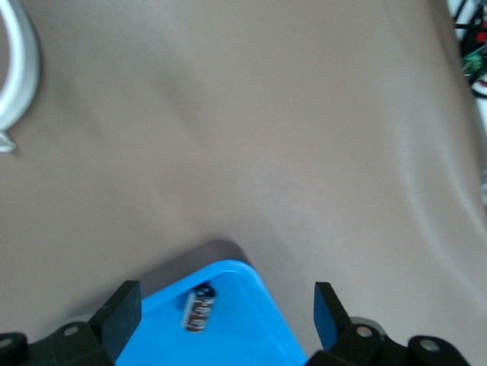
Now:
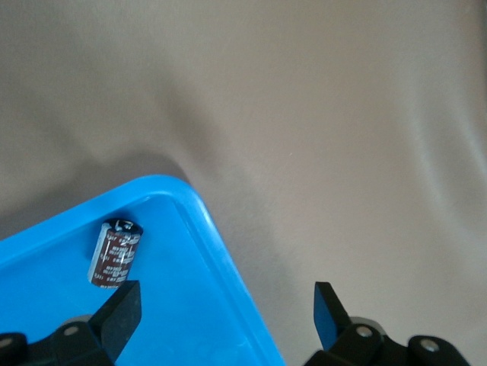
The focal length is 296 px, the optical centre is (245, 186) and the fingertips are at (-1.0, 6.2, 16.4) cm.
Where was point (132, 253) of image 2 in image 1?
[210, 309]
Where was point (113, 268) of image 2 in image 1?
[198, 320]
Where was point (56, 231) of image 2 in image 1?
[163, 300]
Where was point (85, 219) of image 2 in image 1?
[179, 290]
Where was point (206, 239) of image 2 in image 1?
[259, 297]
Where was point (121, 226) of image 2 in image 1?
[202, 291]
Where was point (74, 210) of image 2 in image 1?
[174, 286]
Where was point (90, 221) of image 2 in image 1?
[182, 291]
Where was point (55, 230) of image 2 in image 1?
[162, 300]
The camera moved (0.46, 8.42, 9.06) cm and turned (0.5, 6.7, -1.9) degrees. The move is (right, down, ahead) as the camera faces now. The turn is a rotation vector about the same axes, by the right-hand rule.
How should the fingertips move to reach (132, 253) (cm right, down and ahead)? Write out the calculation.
Match in image 1: (210, 309)
Lens distortion: small
Without the rotation = (210, 309) rotated by (-0.5, -6.7, 1.9) degrees = (170, 313)
Disparity in y = 313 - 253 = 60 px
Pixels from centre = 313 - 186 = 127 px
Depth = (focal length * move down - pixels from centre * move ahead) / disparity = (296 * 8.42 - 127 * 9.06) / 60 = (2492.32 - 1150.62) / 60 = 1341.7 / 60 = 22.4 cm
Right of the camera = (x - centre x) * depth / focal length = (132 - 245) * 22.4 / 296 = -8.6 cm
Down from the camera = (y - centre y) * depth / focal length = (253 - 186) * 22.4 / 296 = 5.1 cm
Offset = (right, down, depth) - fingertips = (-8.6, 5.1, 22.4) - (-1.0, 6.2, 16.4) = (-7.6, -1.1, 6.0) cm
Would closing now pinch that exact spot? no
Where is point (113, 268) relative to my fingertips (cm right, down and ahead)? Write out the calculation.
Match in image 1: (198, 320)
Lens distortion: small
Without the rotation = (198, 320) rotated by (-0.5, -6.7, 1.9) degrees = (157, 325)
Disparity in y = 325 - 268 = 57 px
Pixels from centre = 325 - 186 = 139 px
Depth = (focal length * move down - pixels from centre * move ahead) / disparity = (296 * 8.42 - 139 * 9.06) / 57 = (2492.32 - 1259.34) / 57 = 1232.98 / 57 = 21.6 cm
Right of the camera = (x - centre x) * depth / focal length = (113 - 245) * 21.6 / 296 = -9.6 cm
Down from the camera = (y - centre y) * depth / focal length = (268 - 186) * 21.6 / 296 = 6.0 cm
Offset = (right, down, depth) - fingertips = (-9.6, 6.0, 21.6) - (-1.0, 6.2, 16.4) = (-8.6, -0.2, 5.2) cm
Would closing now pinch that exact spot? no
